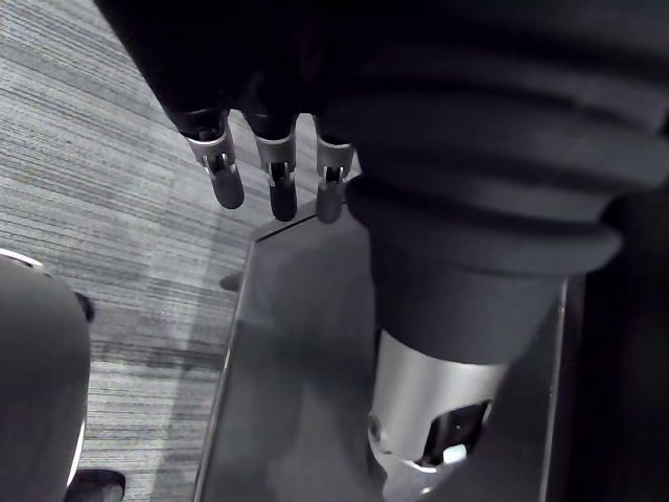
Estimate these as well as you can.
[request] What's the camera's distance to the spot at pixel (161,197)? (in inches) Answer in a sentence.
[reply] The depth of the spot at pixel (161,197) is 21.6 inches.
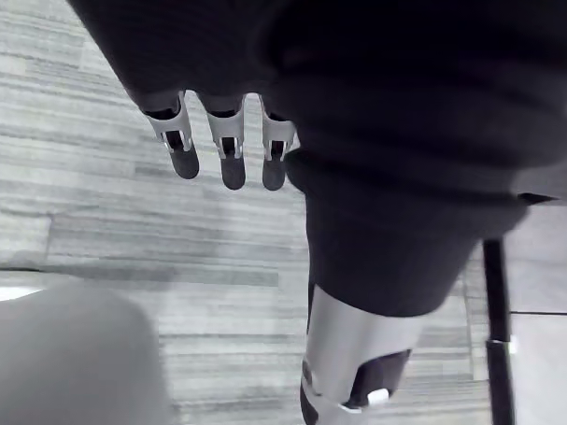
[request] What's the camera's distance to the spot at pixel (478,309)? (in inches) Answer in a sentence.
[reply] The depth of the spot at pixel (478,309) is 27.5 inches.
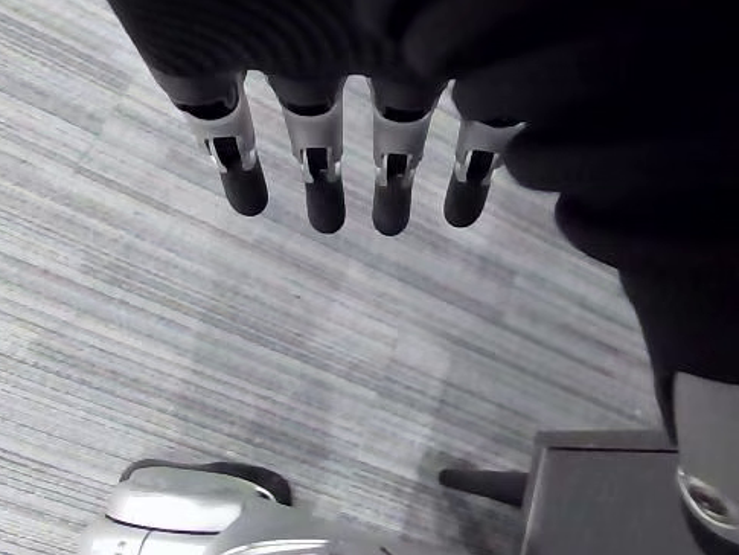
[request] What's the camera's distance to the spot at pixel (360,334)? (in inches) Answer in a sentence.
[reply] The depth of the spot at pixel (360,334) is 25.5 inches.
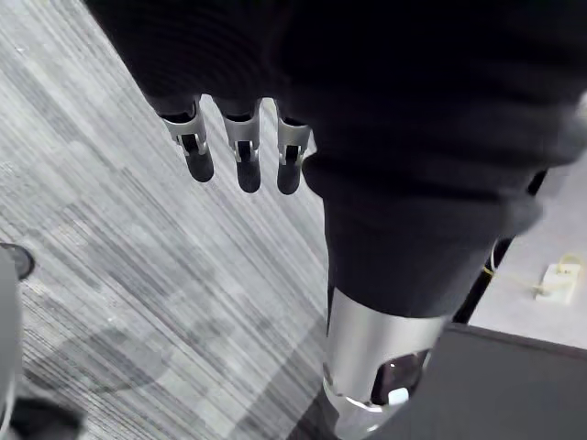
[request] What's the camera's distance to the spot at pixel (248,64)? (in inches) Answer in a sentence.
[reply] The depth of the spot at pixel (248,64) is 2.4 inches.
